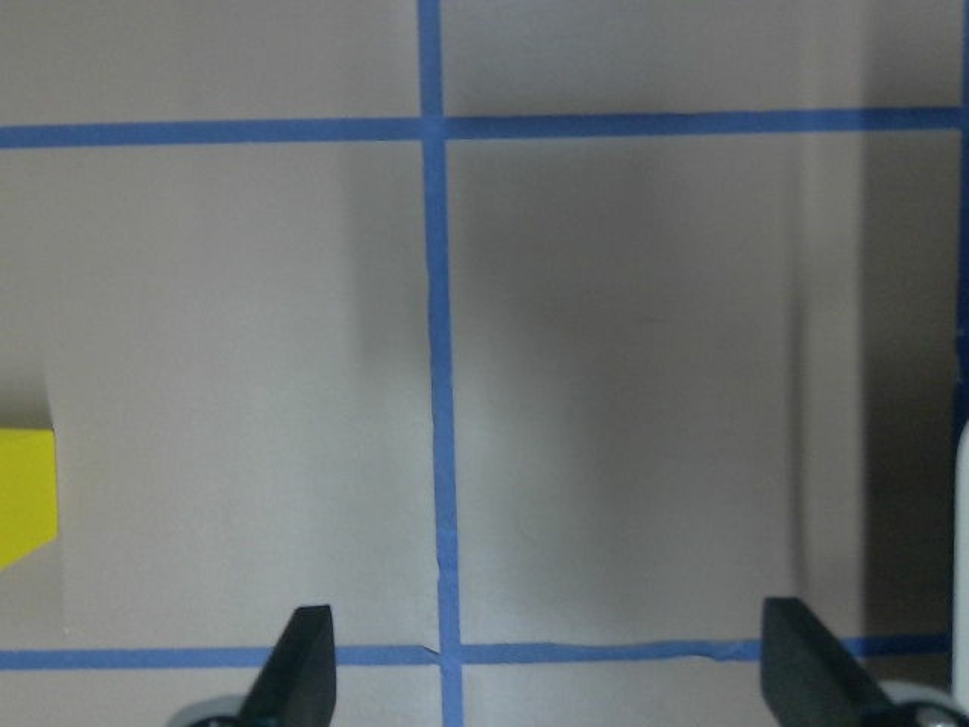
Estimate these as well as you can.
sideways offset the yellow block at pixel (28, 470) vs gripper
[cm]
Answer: 21.8 cm to the left
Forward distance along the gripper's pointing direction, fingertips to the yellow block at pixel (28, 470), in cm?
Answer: roughly 14.8 cm
